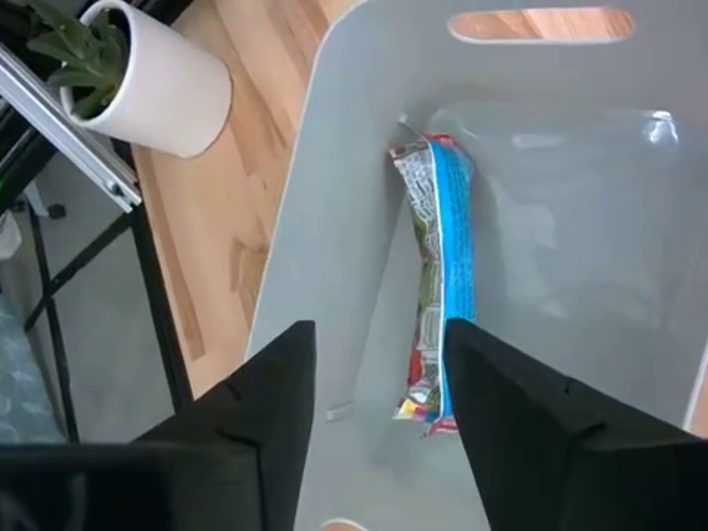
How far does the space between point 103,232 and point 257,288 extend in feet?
5.93

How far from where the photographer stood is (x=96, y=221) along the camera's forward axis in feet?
6.16

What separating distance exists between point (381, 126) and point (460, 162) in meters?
0.04

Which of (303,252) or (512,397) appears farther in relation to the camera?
(303,252)

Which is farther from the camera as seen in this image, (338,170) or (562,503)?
(338,170)

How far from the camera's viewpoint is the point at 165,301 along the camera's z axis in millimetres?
331

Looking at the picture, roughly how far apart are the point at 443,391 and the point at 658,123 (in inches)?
5.14

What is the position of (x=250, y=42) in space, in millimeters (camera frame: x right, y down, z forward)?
(-67, -145, 307)

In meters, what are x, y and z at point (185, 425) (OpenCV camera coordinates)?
(-0.022, 0.020, 0.061)

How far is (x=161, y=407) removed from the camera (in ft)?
5.17

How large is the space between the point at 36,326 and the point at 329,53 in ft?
7.78

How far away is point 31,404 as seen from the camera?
1833 millimetres

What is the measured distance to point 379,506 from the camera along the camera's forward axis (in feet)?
0.67

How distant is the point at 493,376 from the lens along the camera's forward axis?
80 mm

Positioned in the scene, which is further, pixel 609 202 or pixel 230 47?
pixel 230 47

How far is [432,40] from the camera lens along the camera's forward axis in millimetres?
175

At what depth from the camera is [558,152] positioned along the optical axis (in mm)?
200

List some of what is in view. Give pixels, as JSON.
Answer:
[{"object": "grey bin", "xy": [701, 280]}]
